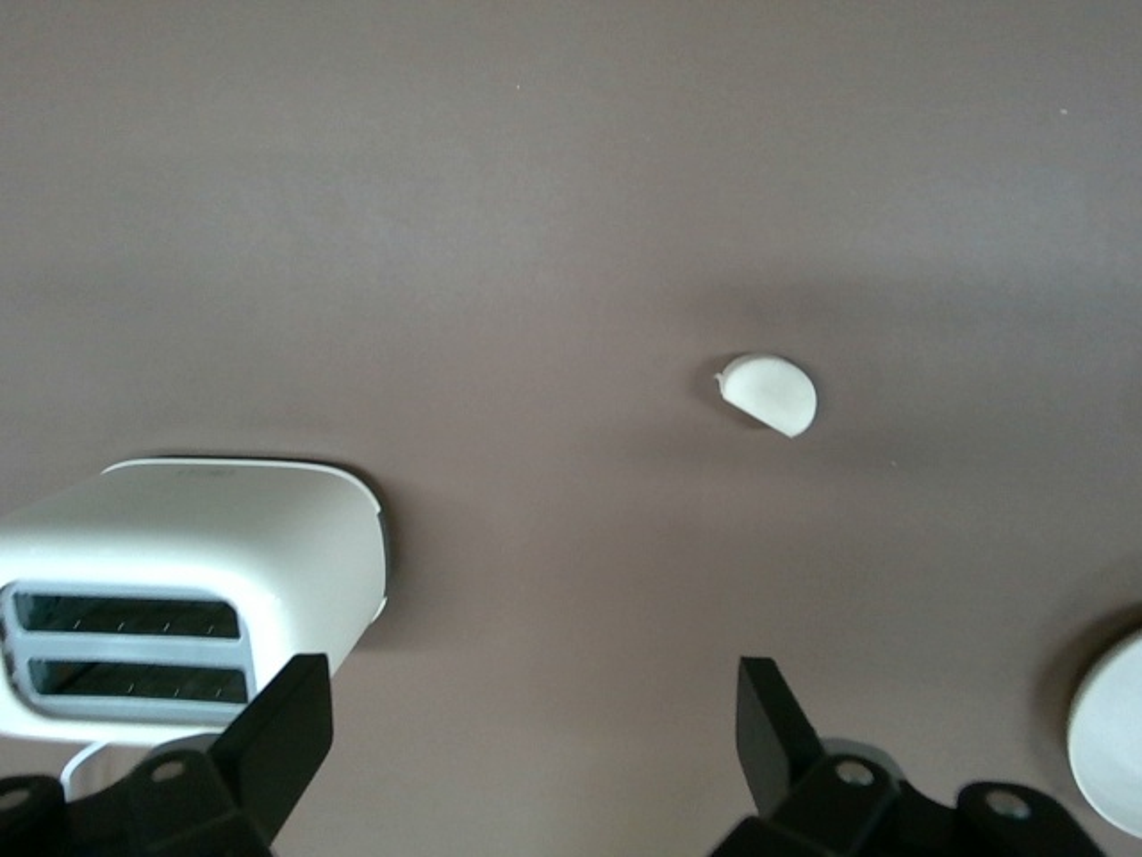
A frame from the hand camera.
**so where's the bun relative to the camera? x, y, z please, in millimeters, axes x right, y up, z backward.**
127, 26, -449

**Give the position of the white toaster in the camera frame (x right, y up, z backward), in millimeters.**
-202, -73, -367

